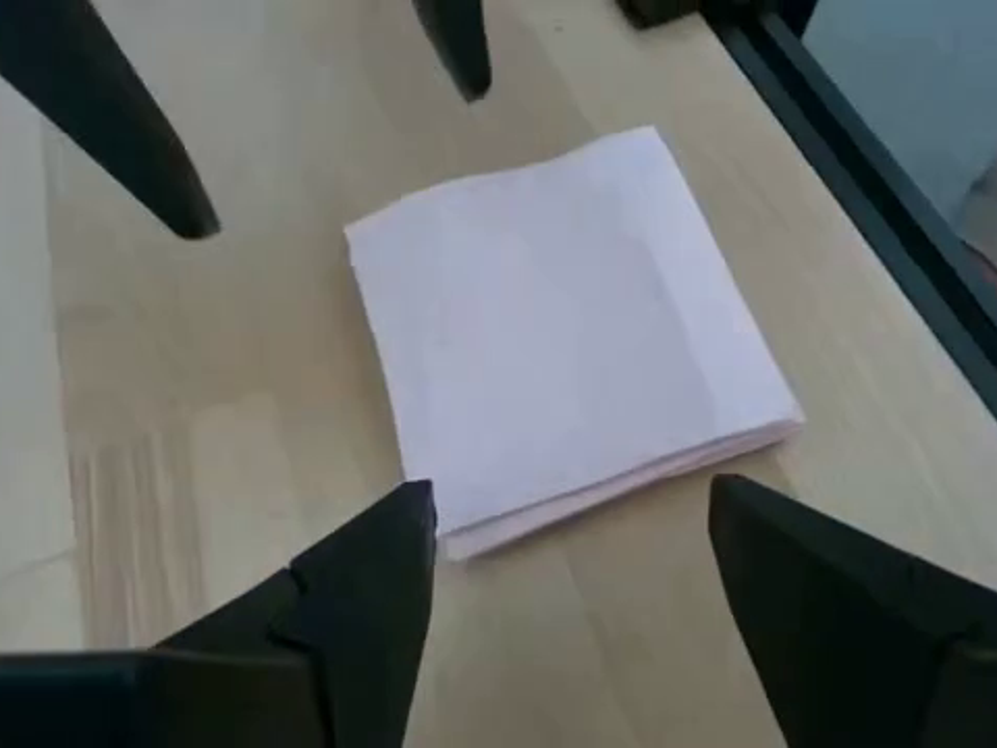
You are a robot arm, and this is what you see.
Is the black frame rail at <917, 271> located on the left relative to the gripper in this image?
No
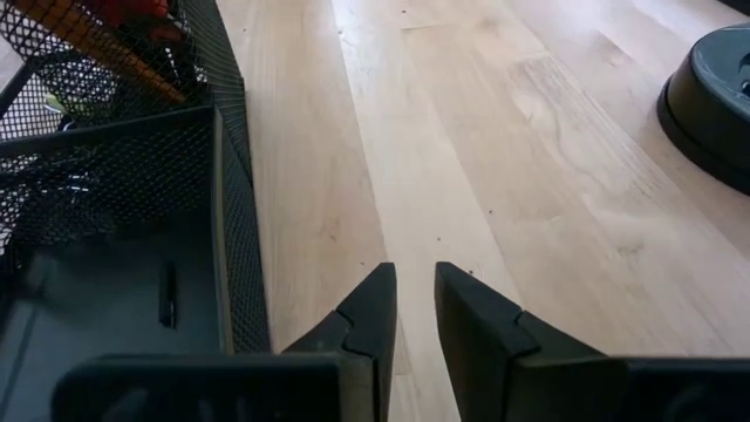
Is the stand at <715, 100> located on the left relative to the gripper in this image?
No
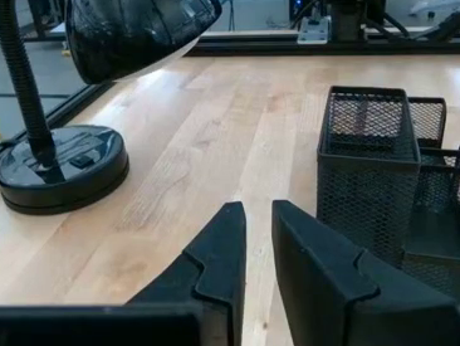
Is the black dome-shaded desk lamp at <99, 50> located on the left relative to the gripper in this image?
Yes
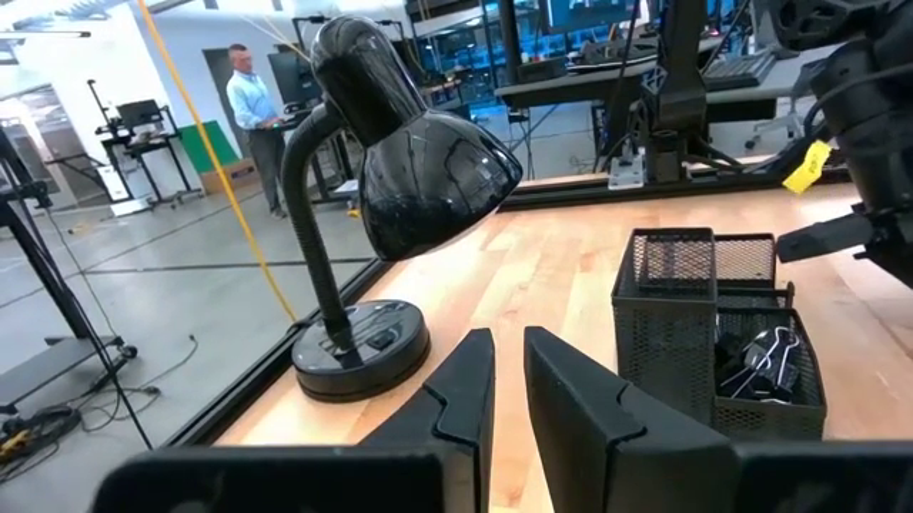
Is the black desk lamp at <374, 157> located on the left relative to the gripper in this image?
Yes
